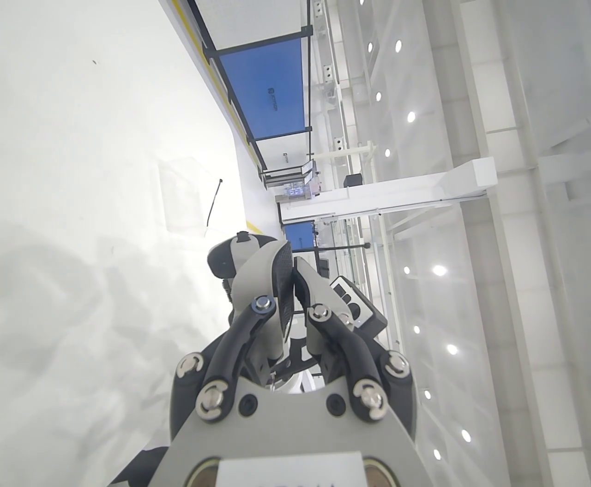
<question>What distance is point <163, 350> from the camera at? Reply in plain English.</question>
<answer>About 0.8 ft.</answer>
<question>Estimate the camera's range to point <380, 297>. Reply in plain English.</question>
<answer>Around 16.4 ft.</answer>
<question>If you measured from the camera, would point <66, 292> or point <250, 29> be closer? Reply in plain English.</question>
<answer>Point <66, 292>, I think.</answer>
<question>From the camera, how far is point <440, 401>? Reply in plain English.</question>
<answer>Looks like 12.5 ft.</answer>
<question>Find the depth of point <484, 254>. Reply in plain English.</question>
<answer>About 9.9 ft from the camera.</answer>
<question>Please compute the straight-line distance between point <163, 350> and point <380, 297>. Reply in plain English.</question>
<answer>The distance is about 17.5 ft.</answer>
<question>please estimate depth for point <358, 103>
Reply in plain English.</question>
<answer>The depth is 15.1 ft.</answer>
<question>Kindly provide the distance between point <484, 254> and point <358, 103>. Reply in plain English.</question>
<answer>Roughly 13.0 ft.</answer>
